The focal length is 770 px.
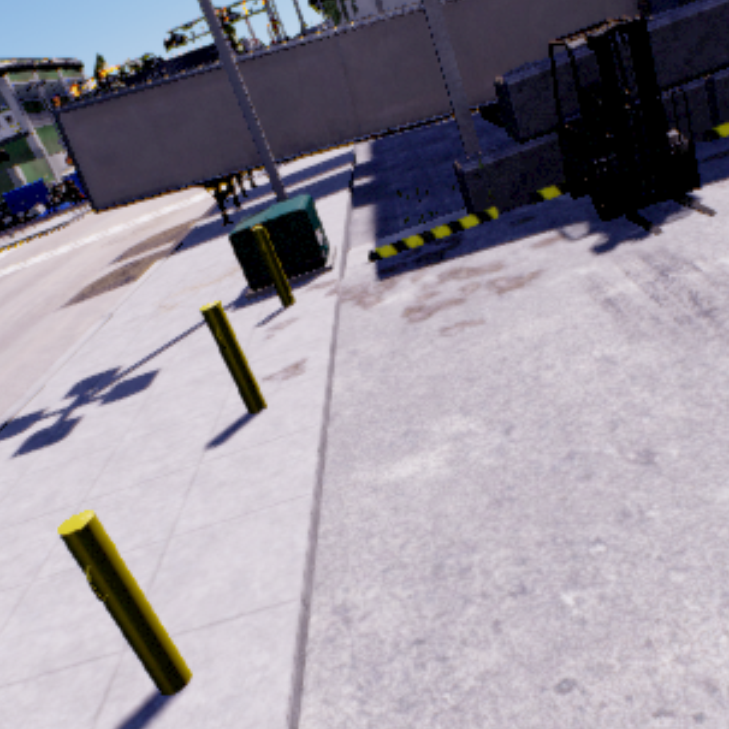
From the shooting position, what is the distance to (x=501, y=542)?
15.7 ft

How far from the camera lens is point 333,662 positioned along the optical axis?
14.2ft

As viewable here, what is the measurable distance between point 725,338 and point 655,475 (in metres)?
1.93

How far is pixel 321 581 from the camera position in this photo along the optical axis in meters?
5.10

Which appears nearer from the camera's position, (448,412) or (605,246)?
(448,412)

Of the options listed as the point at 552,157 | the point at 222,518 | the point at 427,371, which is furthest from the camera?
the point at 552,157

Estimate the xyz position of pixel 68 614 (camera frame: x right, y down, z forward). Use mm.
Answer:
(-2181, 1861, 5577)

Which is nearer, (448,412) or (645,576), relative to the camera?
(645,576)

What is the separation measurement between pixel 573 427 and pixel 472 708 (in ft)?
8.71

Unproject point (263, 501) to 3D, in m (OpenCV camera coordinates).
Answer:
(-0.81, 1.12, 6.13)

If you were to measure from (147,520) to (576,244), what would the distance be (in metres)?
6.27

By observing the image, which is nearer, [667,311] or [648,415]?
[648,415]

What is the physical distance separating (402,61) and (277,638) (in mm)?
18726

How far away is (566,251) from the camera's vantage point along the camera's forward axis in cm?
970

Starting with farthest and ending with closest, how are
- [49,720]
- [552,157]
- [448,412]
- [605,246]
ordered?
[552,157] > [605,246] > [448,412] > [49,720]

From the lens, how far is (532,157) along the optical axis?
41.1 feet

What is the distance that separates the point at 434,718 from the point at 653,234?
7019 millimetres

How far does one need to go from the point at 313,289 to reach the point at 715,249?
5.82m

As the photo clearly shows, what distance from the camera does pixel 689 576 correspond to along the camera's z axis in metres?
3.97

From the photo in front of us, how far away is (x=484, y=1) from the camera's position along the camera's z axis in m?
20.1

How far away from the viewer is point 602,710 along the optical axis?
3.39m

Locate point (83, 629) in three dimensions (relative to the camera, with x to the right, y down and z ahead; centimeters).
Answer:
(-198, 188, 533)

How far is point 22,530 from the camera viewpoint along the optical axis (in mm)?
7328
